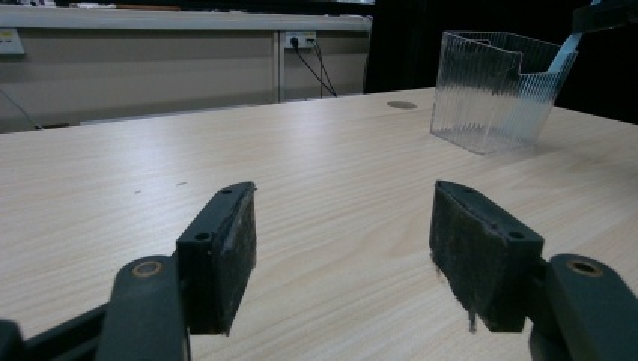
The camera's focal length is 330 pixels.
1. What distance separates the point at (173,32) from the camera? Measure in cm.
133 centimetres
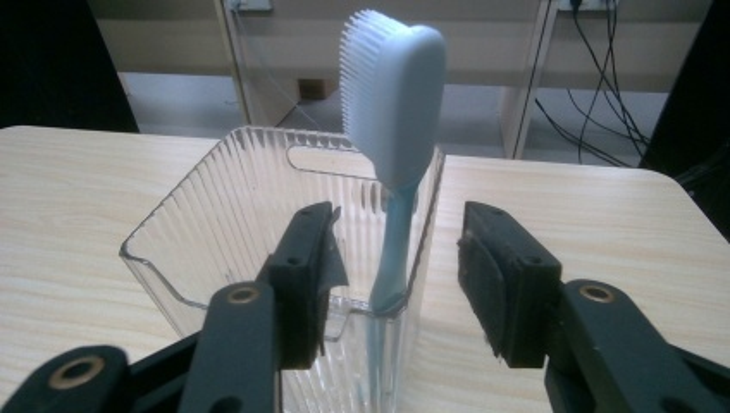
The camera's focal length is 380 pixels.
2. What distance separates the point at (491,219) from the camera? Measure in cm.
9 centimetres
